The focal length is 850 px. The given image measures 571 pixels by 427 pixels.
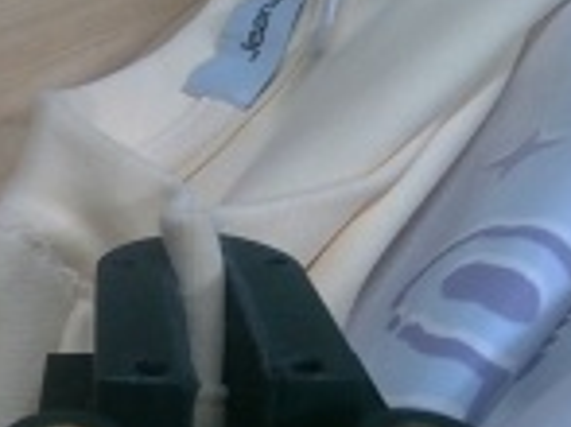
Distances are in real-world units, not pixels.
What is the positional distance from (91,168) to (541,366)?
73mm

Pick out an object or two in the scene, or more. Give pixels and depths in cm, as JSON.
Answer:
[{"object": "yellow fabric", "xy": [192, 250], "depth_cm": 9.5}, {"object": "collar label", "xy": [266, 29], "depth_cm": 16.3}]

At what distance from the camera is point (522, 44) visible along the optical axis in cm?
13.2

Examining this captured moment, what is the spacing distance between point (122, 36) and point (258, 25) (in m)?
0.050

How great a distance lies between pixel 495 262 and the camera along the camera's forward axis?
0.100 meters

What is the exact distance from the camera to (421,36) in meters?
0.134

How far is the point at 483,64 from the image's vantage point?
0.414ft

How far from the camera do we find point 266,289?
9.0cm

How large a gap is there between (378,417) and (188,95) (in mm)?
99

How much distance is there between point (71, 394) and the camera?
3.28 inches

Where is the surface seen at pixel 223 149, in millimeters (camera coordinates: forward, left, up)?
(149, 11, 11)

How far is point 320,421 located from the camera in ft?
0.245

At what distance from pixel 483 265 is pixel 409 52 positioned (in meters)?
0.043

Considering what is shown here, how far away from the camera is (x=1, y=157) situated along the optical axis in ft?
0.551

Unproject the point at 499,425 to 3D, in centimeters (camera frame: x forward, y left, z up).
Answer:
(9.5, -2.2, -2.3)
